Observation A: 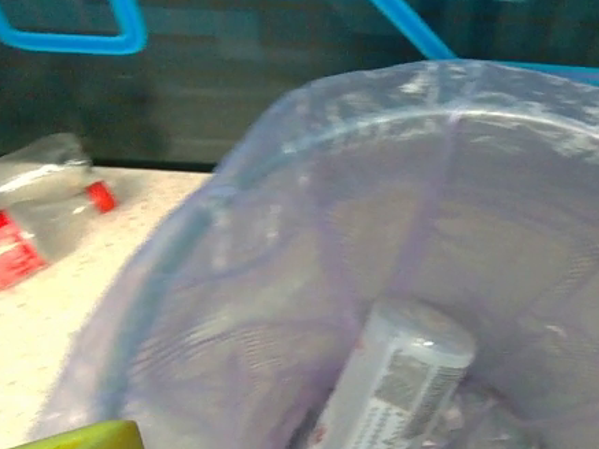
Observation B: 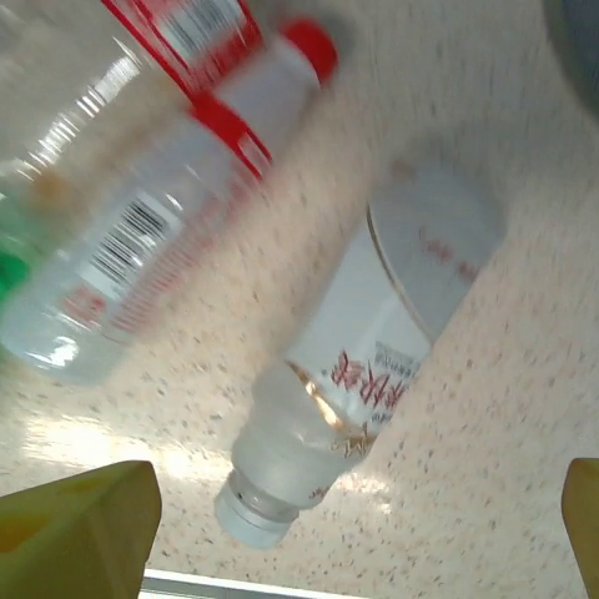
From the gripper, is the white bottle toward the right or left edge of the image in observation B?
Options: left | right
left
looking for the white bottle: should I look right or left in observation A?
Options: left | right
right
